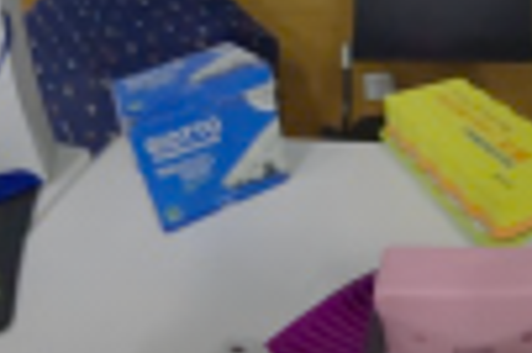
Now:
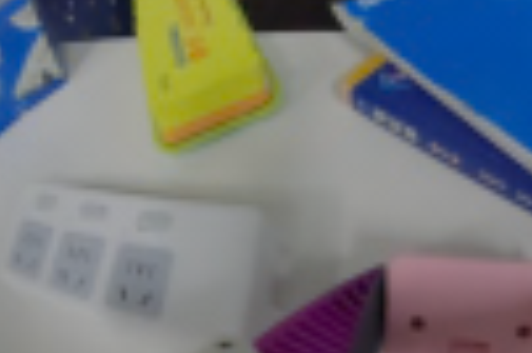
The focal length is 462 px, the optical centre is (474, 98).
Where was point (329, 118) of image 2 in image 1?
out of view
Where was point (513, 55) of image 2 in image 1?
out of view
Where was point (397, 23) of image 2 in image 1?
out of view
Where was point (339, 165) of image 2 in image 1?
out of view
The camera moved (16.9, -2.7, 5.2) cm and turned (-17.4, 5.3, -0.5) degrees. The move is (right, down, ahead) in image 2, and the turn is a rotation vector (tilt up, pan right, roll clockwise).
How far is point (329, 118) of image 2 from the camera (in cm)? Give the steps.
In image 1: out of view, so can't triangulate
Depth by eye ≈ 27.0 cm
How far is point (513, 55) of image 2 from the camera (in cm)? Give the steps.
In image 1: out of view, so can't triangulate
Depth by eye ≈ 28.3 cm
